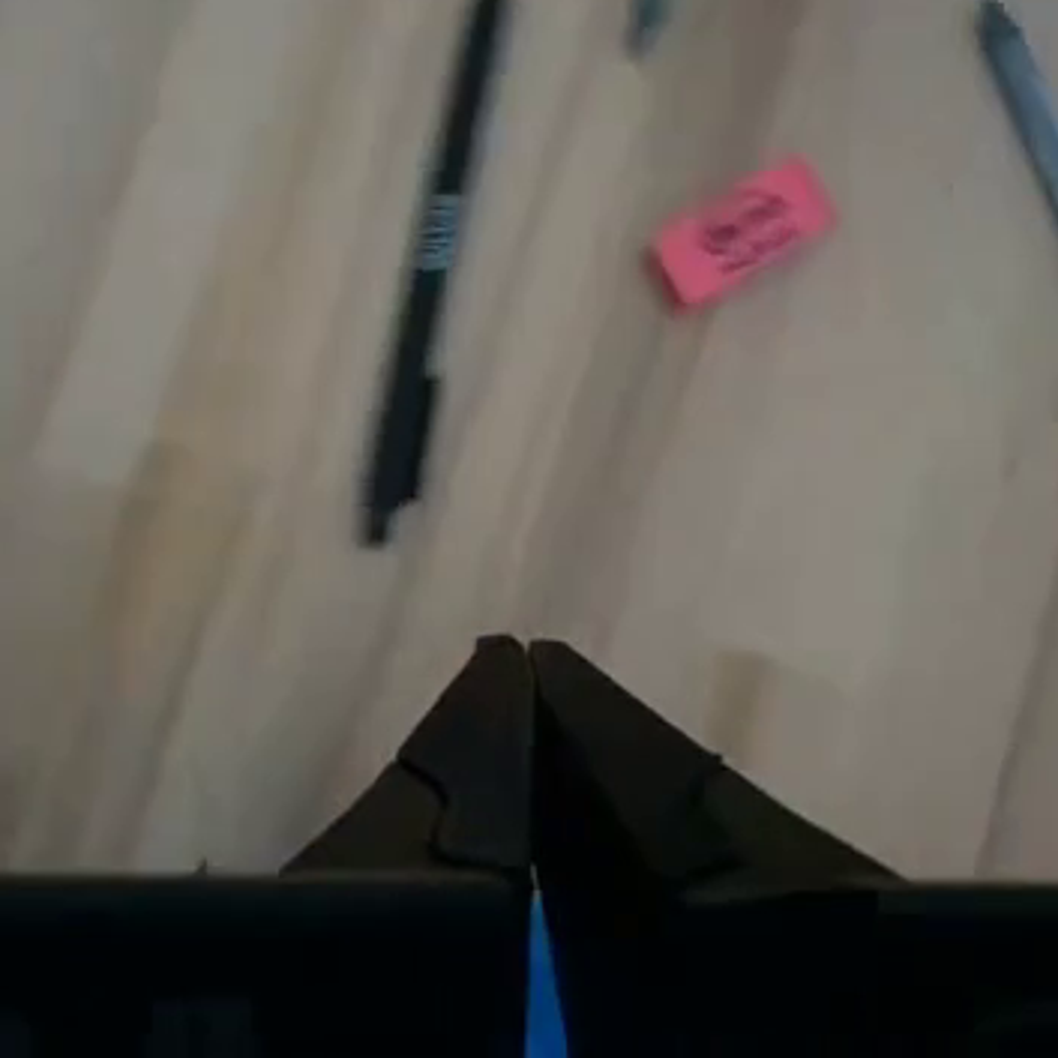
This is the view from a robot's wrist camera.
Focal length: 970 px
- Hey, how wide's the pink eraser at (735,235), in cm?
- 2.1cm.
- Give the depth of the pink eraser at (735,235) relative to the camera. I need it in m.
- 0.239m.
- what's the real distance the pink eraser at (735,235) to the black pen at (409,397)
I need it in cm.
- 9.1cm.
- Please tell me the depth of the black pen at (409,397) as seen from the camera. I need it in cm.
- 22.8cm.
